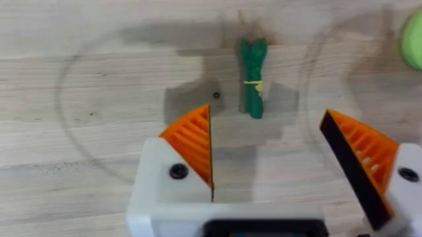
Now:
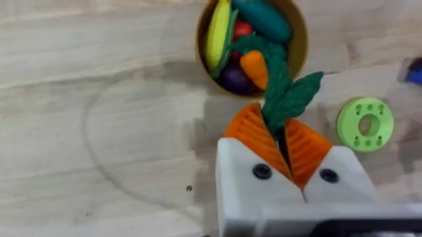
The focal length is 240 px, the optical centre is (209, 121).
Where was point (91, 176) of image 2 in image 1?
[104, 65]
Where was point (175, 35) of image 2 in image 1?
out of view
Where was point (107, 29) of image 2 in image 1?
out of view
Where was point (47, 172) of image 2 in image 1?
[50, 54]
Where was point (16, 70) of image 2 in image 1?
out of view
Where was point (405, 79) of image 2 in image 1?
out of view
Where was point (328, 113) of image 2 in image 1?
[394, 21]
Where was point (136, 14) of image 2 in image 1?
out of view
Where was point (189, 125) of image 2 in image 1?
[226, 15]
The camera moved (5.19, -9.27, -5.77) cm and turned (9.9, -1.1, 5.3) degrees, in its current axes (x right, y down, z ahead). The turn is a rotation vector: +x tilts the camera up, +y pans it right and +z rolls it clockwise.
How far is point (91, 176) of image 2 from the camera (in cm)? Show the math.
In image 1: (104, 65)
Lens distortion: small
With the camera's turn undone = (104, 65) rotated by (-9.9, 1.1, -5.3) degrees = (109, 117)
Parallax in y = 117 - 176 = -59 px
Pixels from centre = 117 - 121 = -4 px
Depth = (focal length * move down - pixels from centre * move ahead) / parallax = (240 * (-9.27) - (-4) * (-5.77)) / (-59) = (-2224.8 - 23.08) / (-59) = -2247.88 / (-59) = 38.1 cm
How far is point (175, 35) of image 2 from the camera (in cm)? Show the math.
In image 1: out of view, so can't triangulate
Depth by eye: about 39.9 cm
